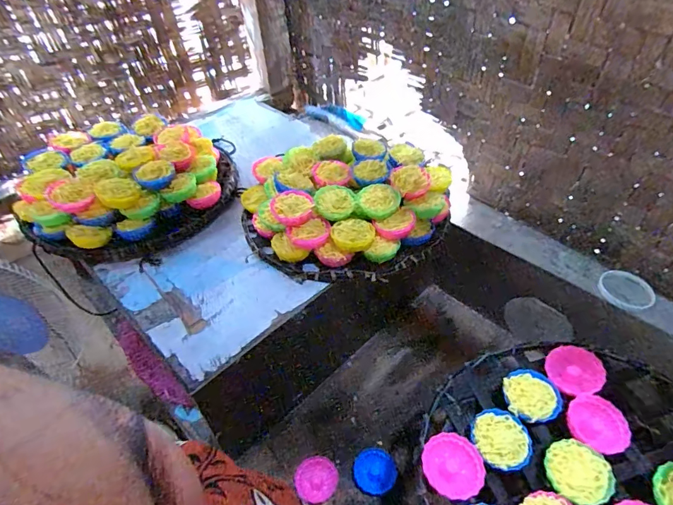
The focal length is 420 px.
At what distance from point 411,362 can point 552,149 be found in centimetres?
46.9

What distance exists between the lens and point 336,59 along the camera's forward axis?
44.25 inches

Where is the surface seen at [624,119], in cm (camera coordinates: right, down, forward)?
(44.4, -20.5, 64.5)

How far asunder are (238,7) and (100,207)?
0.780 m

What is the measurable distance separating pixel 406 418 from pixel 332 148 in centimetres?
47.8

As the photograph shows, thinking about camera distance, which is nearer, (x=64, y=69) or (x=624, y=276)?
(x=624, y=276)

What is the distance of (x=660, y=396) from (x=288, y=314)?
45.8 cm

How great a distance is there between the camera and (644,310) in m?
0.714

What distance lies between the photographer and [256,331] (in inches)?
21.29

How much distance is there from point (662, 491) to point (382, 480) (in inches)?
13.44

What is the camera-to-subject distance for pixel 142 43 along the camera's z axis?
1.053 m

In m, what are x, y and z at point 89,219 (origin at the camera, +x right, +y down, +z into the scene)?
(-0.371, -0.050, 0.629)

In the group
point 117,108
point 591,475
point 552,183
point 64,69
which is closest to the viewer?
point 591,475

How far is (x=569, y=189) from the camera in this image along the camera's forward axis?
0.778 meters

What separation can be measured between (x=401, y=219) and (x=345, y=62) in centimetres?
68.1

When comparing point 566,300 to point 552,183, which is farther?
point 552,183

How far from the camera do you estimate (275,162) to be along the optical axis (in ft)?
2.335

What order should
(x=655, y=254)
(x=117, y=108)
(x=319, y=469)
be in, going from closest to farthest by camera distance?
1. (x=319, y=469)
2. (x=655, y=254)
3. (x=117, y=108)

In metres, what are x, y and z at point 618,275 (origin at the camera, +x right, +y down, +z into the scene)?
(0.517, 0.042, 0.768)

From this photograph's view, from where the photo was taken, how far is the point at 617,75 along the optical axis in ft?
2.029

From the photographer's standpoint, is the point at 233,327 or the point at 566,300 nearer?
the point at 233,327

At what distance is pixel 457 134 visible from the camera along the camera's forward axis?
0.935 meters

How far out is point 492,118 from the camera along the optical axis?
2.766ft
